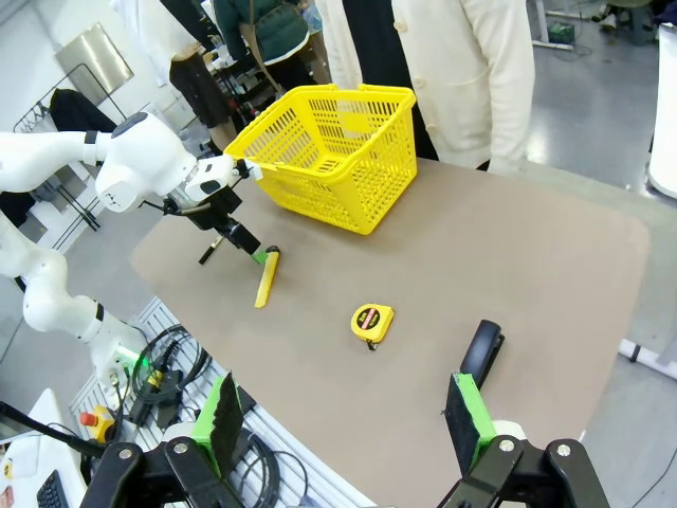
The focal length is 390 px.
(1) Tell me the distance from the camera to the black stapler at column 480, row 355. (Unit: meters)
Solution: roughly 0.45m
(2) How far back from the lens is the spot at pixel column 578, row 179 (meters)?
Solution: roughly 1.55m
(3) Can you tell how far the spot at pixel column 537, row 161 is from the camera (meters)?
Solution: roughly 1.80m
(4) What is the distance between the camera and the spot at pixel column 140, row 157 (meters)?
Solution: roughly 0.49m
